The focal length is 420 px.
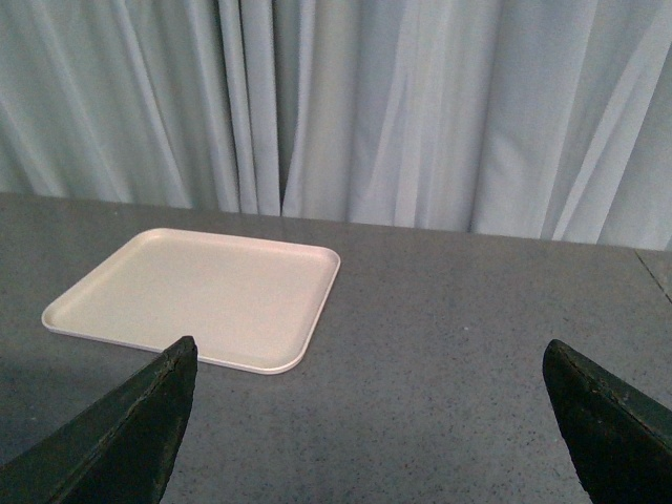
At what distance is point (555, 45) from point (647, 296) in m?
0.315

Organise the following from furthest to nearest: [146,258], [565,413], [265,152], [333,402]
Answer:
[265,152] → [146,258] → [333,402] → [565,413]

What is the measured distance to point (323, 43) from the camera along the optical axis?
0.534 m

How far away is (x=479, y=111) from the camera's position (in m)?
0.558

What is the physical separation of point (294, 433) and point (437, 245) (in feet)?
1.173

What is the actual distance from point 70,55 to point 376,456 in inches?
26.90

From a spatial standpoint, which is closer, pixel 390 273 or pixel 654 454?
pixel 654 454

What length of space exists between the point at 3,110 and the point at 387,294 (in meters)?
0.700

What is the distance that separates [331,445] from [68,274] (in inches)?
17.05

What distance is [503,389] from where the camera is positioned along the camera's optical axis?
1.269 ft

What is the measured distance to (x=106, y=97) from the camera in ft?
2.155

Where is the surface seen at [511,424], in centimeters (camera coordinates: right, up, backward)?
(15.0, -14.3, -35.5)

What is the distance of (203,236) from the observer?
624 millimetres

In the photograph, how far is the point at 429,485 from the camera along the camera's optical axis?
0.311m

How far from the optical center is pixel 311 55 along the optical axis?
20.96 inches

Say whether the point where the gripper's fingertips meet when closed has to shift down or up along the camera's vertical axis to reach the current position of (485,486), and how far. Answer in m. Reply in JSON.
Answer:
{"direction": "down", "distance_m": 0.149}

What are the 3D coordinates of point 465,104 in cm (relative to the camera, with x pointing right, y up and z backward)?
(17.3, 20.5, -55.8)

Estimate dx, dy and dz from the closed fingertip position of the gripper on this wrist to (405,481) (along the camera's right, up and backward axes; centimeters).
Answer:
(4.5, -14.7, -21.4)

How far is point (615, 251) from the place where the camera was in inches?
23.23

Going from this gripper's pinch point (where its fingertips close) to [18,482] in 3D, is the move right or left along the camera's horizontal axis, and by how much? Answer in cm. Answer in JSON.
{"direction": "left", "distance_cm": 5.2}

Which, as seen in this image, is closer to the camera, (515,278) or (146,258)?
(515,278)

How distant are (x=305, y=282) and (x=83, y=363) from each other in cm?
25.5

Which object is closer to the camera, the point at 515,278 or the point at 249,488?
the point at 249,488

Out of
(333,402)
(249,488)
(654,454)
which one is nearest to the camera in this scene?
(654,454)

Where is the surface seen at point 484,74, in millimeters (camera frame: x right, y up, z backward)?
(189, 233, -529)

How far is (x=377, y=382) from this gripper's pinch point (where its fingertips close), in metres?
0.311

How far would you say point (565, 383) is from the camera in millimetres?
90
